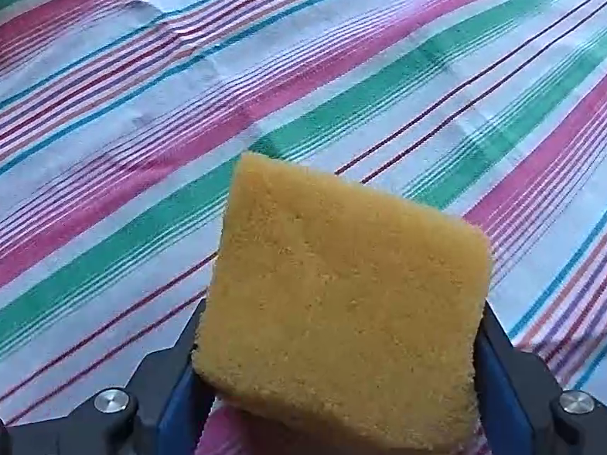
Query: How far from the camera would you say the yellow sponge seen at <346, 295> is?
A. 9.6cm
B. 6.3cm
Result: A
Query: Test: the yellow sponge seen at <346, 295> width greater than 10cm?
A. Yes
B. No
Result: B
